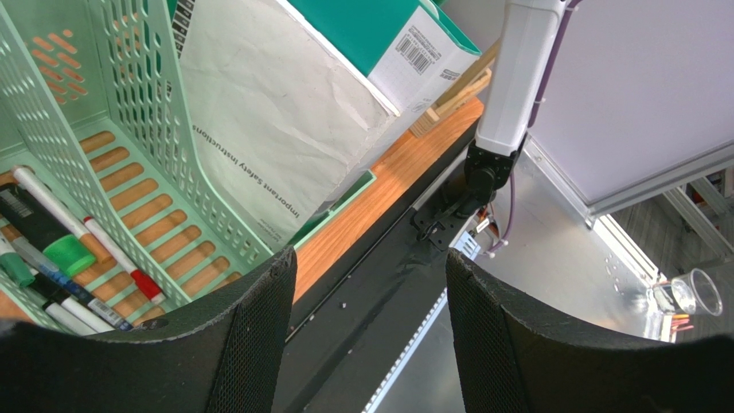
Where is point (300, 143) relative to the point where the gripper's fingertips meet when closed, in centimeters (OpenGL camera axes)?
(-6.0, 7.5, -16.3)

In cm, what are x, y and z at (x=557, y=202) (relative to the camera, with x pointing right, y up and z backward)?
(38.1, 1.5, -76.3)

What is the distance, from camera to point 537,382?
6.8 cm

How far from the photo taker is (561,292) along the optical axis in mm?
659

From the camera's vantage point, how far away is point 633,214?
252.9 cm

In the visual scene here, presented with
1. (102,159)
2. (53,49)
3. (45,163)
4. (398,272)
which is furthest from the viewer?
(398,272)

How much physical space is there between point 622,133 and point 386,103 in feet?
2.106

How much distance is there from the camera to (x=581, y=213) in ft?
2.584

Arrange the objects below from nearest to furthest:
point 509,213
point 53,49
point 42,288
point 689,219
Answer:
point 53,49 → point 42,288 → point 509,213 → point 689,219

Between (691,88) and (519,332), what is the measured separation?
75.2cm

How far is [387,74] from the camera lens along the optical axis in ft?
0.836

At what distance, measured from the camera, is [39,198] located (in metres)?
0.348

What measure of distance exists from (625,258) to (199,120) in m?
0.863

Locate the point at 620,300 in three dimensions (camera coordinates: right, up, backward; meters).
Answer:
(0.494, -0.179, -0.733)

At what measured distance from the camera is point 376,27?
24.2 cm

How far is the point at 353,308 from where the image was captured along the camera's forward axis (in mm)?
469

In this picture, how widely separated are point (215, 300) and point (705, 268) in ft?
10.979

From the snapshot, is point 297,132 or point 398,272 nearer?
point 297,132

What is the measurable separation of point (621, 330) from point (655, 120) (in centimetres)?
38.9

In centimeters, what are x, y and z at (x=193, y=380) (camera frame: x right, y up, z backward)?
(-3.2, -3.0, -6.5)

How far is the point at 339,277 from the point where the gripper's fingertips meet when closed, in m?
0.338

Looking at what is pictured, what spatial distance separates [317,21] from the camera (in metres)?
0.258

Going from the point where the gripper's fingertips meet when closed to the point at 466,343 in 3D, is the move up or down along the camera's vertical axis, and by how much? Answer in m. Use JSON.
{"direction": "down", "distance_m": 0.023}

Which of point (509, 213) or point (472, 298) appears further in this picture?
point (509, 213)

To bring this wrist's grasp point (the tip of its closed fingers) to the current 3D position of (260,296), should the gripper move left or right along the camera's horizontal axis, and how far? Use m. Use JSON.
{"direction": "left", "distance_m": 0.030}

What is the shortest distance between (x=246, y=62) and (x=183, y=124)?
76 mm

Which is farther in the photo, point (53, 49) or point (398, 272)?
point (398, 272)
